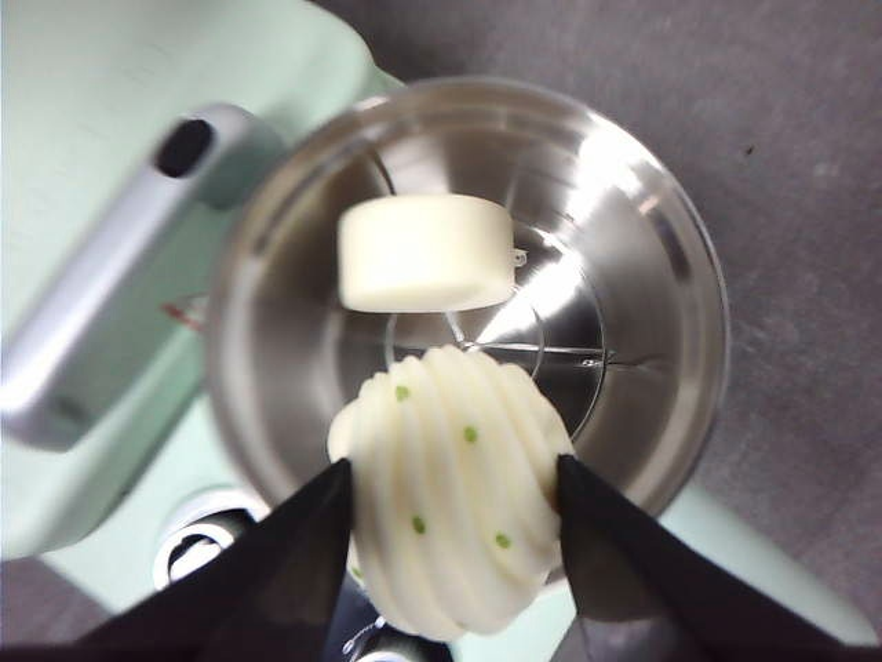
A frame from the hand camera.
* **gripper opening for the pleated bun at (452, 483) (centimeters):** 4
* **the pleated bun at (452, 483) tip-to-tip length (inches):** 2
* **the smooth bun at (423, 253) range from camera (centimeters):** 20
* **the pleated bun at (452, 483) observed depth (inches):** 4
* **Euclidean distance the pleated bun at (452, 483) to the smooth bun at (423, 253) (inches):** 4
